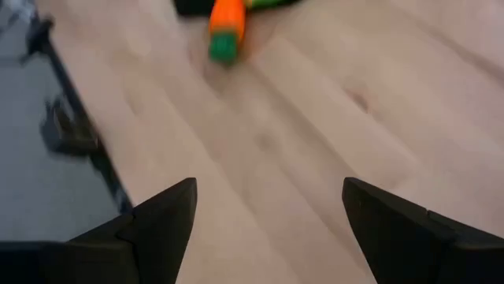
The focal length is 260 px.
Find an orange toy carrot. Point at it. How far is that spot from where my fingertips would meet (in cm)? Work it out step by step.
Where the fingertips would meet: at (274, 187), depth ≈ 10.9 cm
Orange toy carrot: at (228, 12), depth ≈ 25.7 cm
Forward = object depth − fingertip depth = 25.7 − 10.9 = 14.8 cm
Right of the fingertips ≈ -3.2 cm
Down from the fingertips ≈ -15.2 cm
Distance = √(forward² + right² + down²) = √(14.8² + (-3.2)² + (-15.2)²) = 21.5 cm
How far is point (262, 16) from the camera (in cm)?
28.6
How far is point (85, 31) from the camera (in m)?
0.386
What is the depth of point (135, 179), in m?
0.288
